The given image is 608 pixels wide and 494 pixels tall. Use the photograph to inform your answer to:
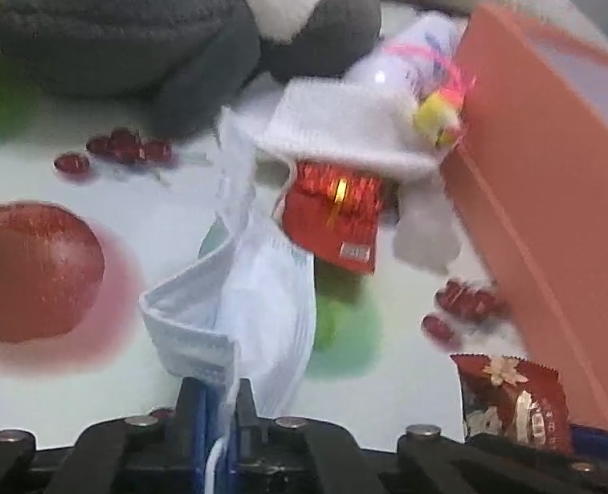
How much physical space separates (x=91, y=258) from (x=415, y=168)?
20.8 cm

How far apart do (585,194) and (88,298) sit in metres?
0.251

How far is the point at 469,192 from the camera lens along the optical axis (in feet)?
1.281

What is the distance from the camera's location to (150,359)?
0.782ft

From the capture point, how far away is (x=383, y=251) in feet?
1.124

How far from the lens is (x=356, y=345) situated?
28.2cm

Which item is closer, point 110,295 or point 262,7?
point 110,295

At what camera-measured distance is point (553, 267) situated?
31.2 centimetres

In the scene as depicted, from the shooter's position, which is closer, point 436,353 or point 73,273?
point 73,273

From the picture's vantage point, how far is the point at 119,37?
0.284m

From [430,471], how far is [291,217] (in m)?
0.229

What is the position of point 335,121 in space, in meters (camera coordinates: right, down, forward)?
(0.021, -0.079, 0.376)

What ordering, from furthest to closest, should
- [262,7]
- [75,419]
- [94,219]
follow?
1. [262,7]
2. [94,219]
3. [75,419]

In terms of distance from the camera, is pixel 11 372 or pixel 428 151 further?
pixel 428 151

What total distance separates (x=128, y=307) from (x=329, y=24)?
231 millimetres

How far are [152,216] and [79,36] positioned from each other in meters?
0.099

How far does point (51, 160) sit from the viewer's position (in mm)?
302

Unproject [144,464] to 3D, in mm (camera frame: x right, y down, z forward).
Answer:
(-25, 36, 92)

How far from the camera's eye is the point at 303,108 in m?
0.379

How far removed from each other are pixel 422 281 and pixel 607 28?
220.6cm

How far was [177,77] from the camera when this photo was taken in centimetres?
33.3

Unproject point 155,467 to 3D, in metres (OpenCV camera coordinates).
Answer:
(-0.023, 0.036, 0.092)

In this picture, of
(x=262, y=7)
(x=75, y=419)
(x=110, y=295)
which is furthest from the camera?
(x=262, y=7)
